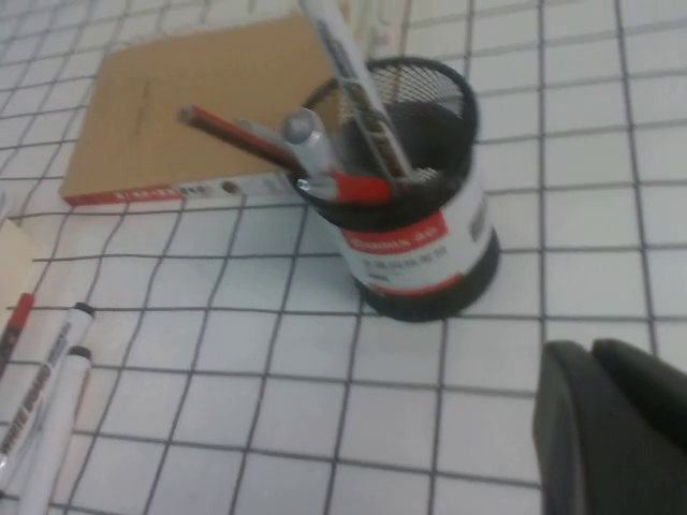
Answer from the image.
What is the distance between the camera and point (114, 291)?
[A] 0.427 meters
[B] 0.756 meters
[A] 0.427 meters
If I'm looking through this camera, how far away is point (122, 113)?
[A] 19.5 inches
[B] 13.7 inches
[A] 19.5 inches
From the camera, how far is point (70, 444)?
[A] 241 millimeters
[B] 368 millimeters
[B] 368 millimeters
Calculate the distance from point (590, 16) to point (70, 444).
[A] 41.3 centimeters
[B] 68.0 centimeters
[A] 41.3 centimeters
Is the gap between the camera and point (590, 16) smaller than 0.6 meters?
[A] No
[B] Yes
[B] Yes
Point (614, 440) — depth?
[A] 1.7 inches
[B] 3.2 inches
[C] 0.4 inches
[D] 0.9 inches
[B] 3.2 inches
